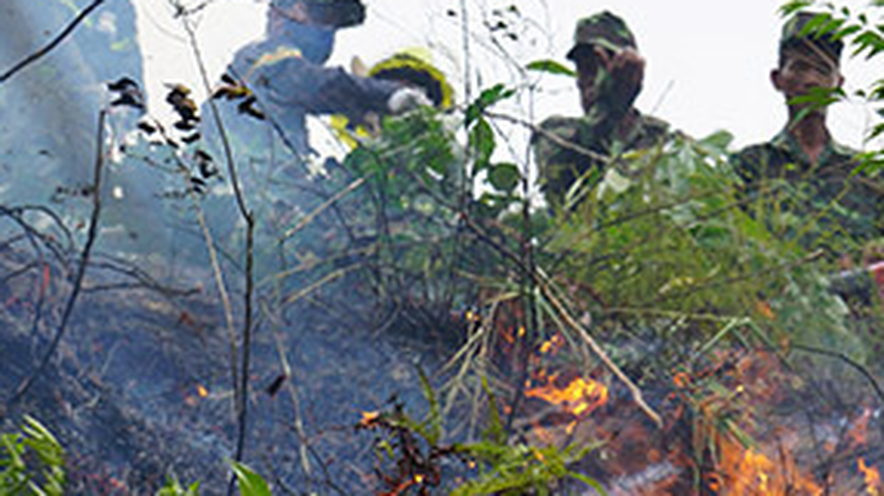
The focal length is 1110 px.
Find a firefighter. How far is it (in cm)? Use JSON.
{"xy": [309, 69], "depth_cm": 343.8}
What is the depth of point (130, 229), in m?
2.876
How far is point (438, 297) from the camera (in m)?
2.336
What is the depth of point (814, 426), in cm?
233.0
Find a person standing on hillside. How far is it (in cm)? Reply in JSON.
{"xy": [830, 177], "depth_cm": 302.3}
